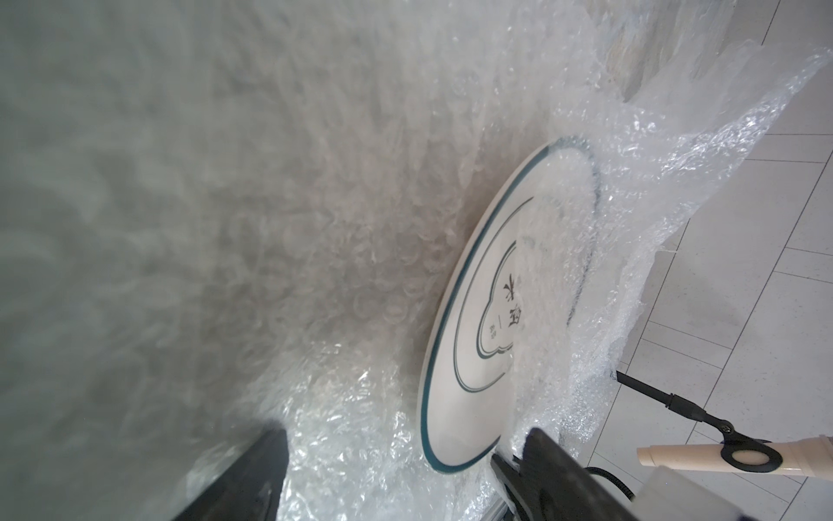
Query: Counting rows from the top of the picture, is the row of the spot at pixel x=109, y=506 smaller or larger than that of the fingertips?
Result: larger
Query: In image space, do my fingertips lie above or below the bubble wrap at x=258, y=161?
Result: below
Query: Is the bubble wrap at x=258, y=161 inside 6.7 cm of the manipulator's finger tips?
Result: no
